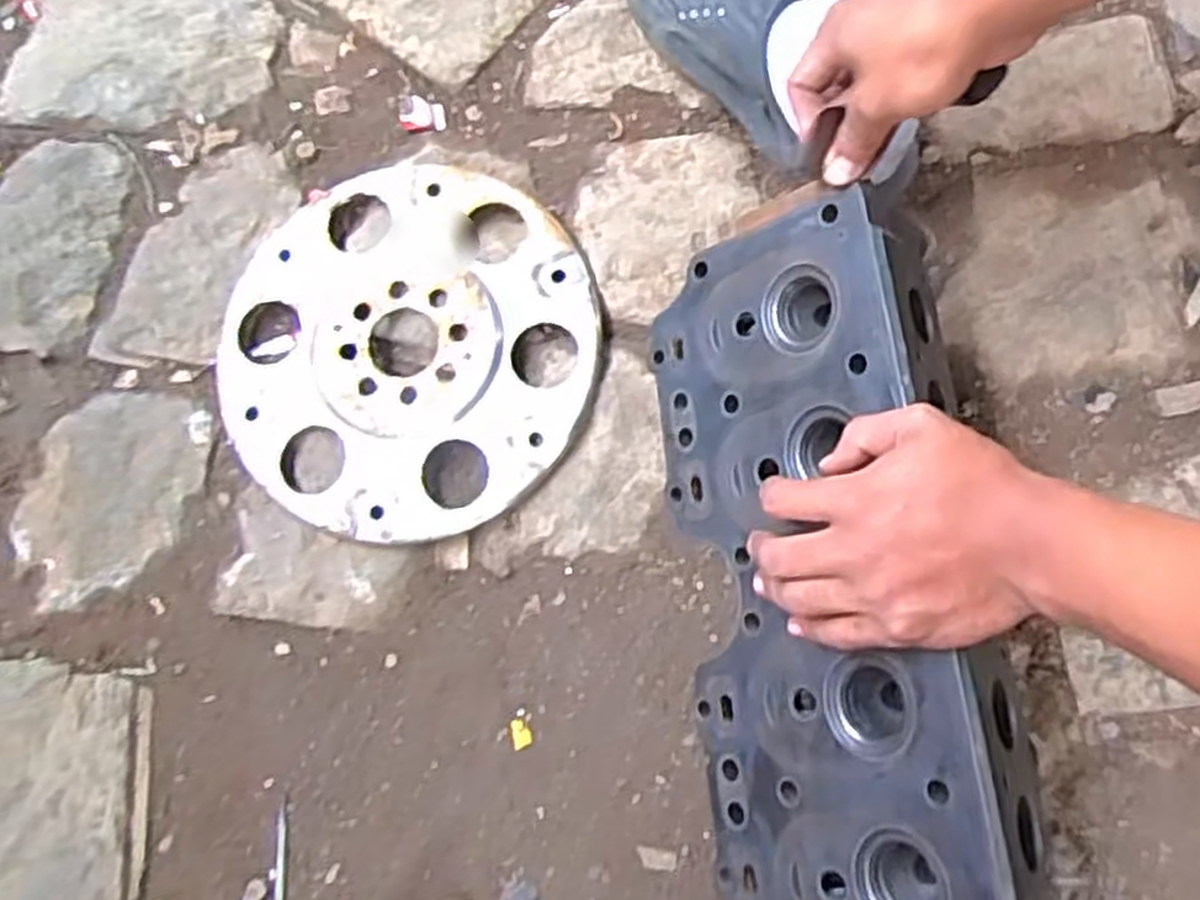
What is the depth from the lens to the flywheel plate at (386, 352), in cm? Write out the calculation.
Opposite edges: (216, 347), (605, 347)
Physical span across the view ≈ 27.5 cm
Apparent span = 605 - 216 = 389 px
Focal length ≈ 970 px
Depth = focal length * physical span / apparent span = 970 * 27.5 / 389 = 68.6 cm
